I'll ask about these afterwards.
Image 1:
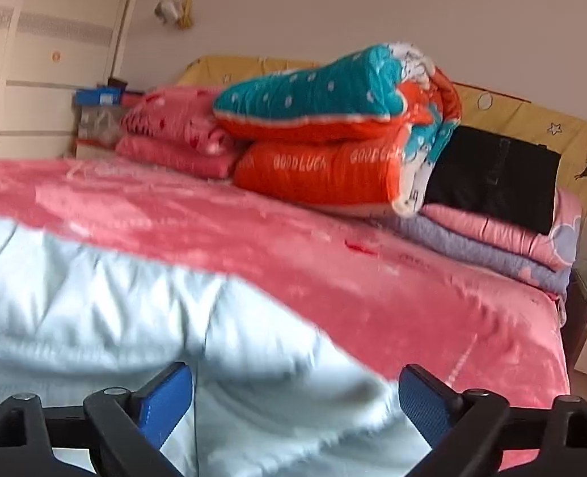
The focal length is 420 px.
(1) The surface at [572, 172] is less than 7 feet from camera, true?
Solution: yep
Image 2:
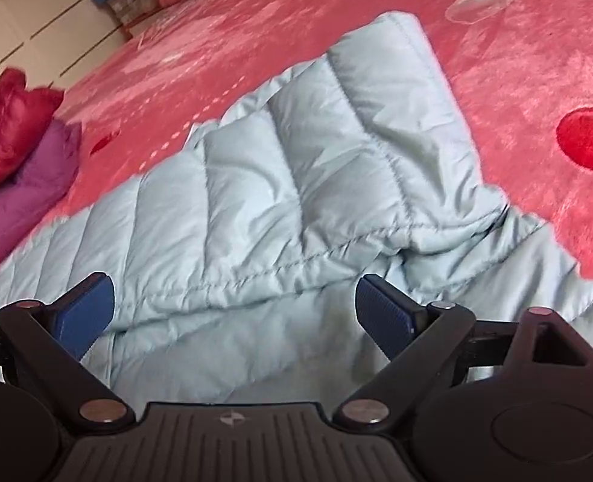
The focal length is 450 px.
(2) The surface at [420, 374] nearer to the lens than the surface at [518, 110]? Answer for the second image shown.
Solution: yep
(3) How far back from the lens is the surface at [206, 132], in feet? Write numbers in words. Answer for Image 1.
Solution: five feet
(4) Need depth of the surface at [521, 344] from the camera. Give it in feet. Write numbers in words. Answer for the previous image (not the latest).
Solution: two feet
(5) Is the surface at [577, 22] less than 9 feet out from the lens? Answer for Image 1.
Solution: yep
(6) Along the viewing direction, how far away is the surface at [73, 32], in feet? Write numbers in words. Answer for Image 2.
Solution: seven feet
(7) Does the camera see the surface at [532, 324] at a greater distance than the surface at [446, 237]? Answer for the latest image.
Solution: nope
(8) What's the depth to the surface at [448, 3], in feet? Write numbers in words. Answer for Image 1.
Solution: five feet
